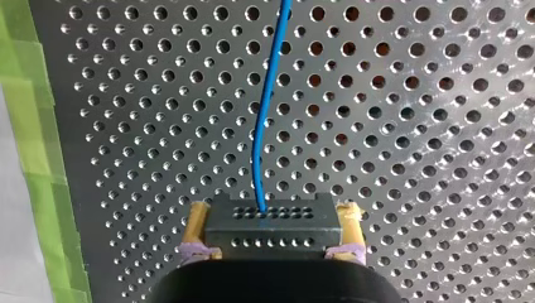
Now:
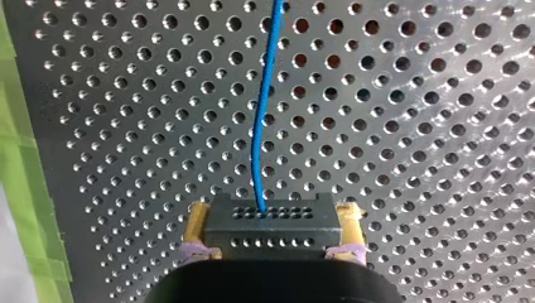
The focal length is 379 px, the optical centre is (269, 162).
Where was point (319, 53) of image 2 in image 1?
[333, 74]
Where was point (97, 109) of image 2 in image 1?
[122, 127]
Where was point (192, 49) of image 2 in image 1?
[213, 71]
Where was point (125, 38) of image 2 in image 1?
[150, 61]
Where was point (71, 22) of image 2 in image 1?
[101, 46]
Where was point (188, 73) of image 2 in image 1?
[209, 93]
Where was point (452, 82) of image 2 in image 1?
[460, 100]
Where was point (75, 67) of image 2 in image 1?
[102, 88]
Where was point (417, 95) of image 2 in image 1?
[426, 112]
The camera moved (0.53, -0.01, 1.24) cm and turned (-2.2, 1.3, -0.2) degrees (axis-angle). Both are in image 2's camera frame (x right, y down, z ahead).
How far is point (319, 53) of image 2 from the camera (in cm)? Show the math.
Same point in image 1: (333, 74)
Lens distortion: small
With the camera's turn undone = (333, 74) rotated by (2.2, -1.3, 0.2) degrees = (325, 59)
Disparity in x = 325 - 319 = 6 px, too small to triangulate
Depth ≈ 22.5 cm
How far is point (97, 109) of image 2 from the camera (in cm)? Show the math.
Same point in image 1: (122, 127)
Lens distortion: small
With the camera's turn undone = (122, 127) rotated by (2.2, -1.3, 0.2) degrees = (112, 111)
Disparity in x = 112 - 97 = 15 px
Pixels from centre = 112 - 269 = -157 px
Depth = (focal length · move right - pixels from centre · move ahead) / disparity = (379 · 0.53 - (-157) · 1.24) / 15 = (200.87 - (-194.68)) / 15 = 395.55 / 15 = 26.4 cm
